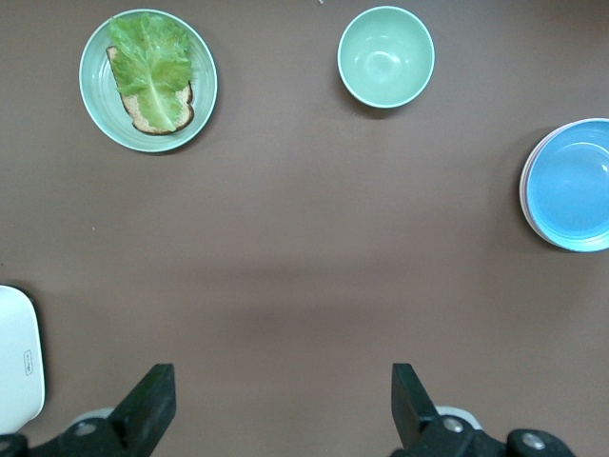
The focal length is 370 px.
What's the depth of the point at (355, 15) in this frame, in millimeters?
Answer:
551
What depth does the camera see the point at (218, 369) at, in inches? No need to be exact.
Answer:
24
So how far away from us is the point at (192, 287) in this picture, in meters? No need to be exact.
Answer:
0.60
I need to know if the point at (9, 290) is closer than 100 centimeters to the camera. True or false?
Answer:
true
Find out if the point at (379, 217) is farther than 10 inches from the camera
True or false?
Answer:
true
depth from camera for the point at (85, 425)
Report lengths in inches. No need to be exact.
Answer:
4
